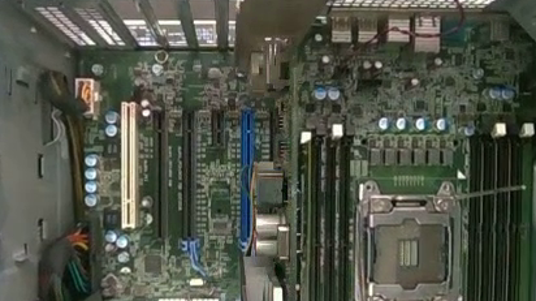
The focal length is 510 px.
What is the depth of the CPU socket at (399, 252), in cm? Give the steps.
Actual span ≈ 7.5 cm
Opposite edges: (355, 252), (458, 252)
Apparent span = 458 - 355 = 103 px
Distance = focal length * actual span / apparent span = 510 * 7.5 / 103 = 37.1 cm
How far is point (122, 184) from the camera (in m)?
0.351
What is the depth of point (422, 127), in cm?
35.9
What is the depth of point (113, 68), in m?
0.359
